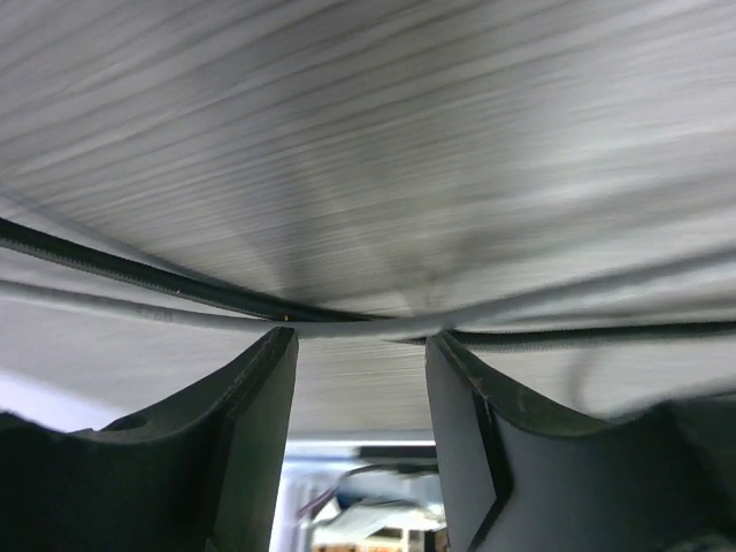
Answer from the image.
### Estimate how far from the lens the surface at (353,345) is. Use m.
Approximately 0.182 meters.

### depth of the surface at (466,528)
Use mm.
Approximately 91 millimeters.

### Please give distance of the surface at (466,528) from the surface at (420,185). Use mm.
Approximately 72 millimeters.

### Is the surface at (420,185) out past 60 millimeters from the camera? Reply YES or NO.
YES.

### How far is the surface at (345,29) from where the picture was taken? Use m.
Approximately 0.070 meters.

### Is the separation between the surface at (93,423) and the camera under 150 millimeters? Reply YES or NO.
NO.

